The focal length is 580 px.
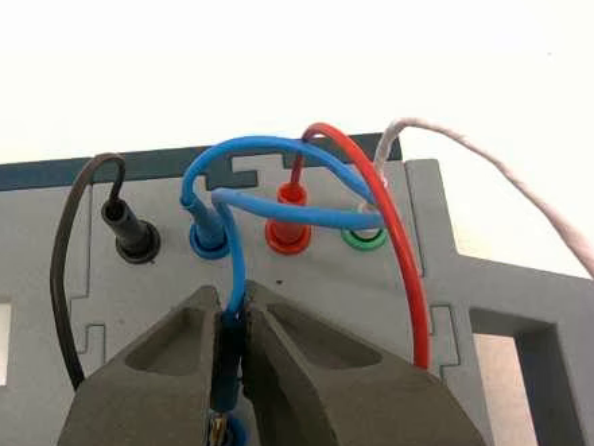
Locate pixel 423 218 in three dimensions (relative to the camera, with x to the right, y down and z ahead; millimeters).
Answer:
(37, -1, 181)

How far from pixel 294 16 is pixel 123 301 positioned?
199mm

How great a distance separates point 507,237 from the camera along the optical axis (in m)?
0.273

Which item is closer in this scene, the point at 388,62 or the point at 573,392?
the point at 573,392

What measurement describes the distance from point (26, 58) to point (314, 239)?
213mm

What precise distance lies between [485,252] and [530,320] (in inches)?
3.90

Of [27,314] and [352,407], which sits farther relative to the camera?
[27,314]

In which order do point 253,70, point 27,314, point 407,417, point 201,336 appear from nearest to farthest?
1. point 407,417
2. point 201,336
3. point 27,314
4. point 253,70

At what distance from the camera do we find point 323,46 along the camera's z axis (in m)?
0.300

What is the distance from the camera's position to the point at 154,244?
171 millimetres

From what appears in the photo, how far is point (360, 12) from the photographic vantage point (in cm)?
30.8

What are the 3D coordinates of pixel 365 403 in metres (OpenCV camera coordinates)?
(0.009, 0.024, 0.081)

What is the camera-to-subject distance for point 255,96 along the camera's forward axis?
0.290 m

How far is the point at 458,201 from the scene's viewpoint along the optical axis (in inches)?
10.91

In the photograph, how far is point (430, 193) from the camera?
184mm

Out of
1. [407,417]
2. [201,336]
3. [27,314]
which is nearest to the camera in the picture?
[407,417]

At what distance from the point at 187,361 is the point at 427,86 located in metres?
0.237

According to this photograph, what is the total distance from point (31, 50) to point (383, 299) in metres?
0.239

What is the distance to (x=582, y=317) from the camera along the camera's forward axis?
0.173 m

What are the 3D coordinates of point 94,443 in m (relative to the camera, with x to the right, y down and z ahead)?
(-0.025, 0.027, 0.068)

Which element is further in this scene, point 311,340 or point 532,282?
point 532,282

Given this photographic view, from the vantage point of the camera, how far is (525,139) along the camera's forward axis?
0.945 ft

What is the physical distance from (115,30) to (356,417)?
278mm
